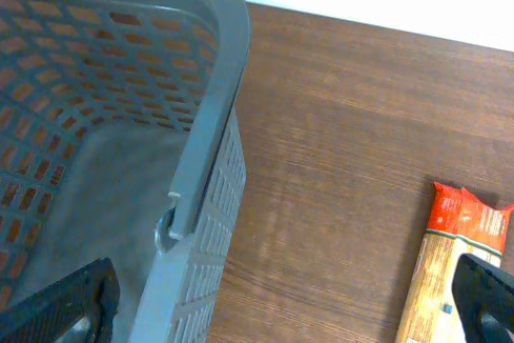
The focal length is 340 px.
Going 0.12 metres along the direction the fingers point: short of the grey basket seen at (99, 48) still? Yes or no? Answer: yes
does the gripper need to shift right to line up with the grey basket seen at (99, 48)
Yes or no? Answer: no
